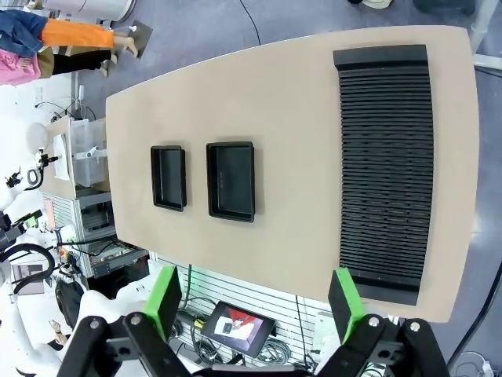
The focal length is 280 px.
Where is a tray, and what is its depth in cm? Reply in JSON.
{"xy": [230, 160], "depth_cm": 70.2}
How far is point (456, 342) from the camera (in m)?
1.154
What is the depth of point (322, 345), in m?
0.759
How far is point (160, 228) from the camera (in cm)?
91.9
